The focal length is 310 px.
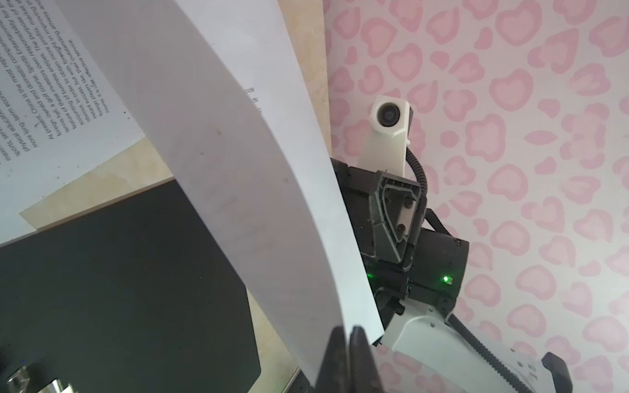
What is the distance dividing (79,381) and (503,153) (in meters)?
0.661

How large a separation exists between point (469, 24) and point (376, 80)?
20.3 centimetres

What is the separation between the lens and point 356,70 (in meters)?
0.654

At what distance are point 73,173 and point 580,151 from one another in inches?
28.11

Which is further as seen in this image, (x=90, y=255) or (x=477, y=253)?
(x=477, y=253)

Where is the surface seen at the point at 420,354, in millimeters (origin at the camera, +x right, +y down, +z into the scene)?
(117, 157, 345)

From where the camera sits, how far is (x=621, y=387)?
0.604 m

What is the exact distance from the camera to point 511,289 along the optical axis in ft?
2.119

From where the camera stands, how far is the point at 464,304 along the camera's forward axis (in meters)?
0.704

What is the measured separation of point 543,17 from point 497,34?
7.5 centimetres

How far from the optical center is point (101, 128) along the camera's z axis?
0.278 m

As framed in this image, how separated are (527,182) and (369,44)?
409 mm

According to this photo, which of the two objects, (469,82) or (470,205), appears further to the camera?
(470,205)

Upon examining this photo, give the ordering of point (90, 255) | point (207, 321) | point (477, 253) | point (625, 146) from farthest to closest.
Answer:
point (477, 253) → point (625, 146) → point (207, 321) → point (90, 255)

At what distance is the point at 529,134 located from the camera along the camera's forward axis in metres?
0.542

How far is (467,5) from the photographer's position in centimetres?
52.1

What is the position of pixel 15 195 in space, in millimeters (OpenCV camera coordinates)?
(-201, -3, 237)

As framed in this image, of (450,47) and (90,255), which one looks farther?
(450,47)

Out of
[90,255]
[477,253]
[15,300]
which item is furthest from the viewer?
[477,253]

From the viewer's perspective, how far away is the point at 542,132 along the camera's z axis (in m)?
0.531

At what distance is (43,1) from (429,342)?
1.418 ft

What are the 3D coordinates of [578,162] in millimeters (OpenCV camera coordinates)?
(483, -59, 521)

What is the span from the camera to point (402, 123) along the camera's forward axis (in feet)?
0.924
